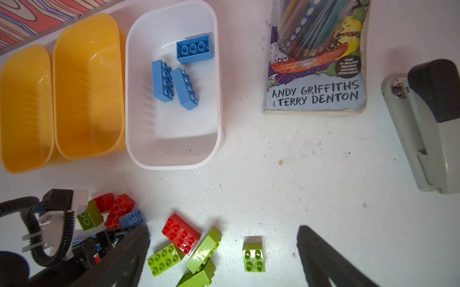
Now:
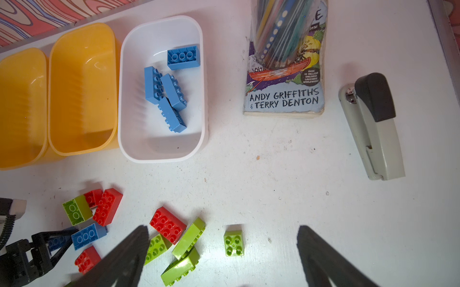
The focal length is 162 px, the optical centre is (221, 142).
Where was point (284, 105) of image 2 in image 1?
[315, 101]
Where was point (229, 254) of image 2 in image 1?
[249, 270]
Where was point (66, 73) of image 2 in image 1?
[71, 70]
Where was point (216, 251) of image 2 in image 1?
[234, 263]
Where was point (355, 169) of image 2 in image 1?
[401, 178]
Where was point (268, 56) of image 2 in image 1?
[296, 43]
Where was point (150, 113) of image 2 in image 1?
[160, 112]
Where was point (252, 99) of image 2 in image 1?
[275, 95]
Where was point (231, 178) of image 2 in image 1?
[250, 185]
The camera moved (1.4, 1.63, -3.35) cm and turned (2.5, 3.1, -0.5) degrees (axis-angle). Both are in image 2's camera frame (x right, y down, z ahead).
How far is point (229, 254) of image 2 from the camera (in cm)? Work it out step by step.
Same point in image 1: (249, 270)
Lens distortion: small, but non-square pixels can throw off triangulation
Estimated depth ≈ 27.5 cm
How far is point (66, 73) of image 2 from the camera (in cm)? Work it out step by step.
Same point in image 1: (71, 70)
Lens distortion: small
Without the rotation = (71, 70) rotated by (-2.5, -3.1, 0.5) degrees = (58, 73)
Disparity in x = 58 − 66 = -8 px, too small to triangulate
Estimated depth ≈ 36.6 cm
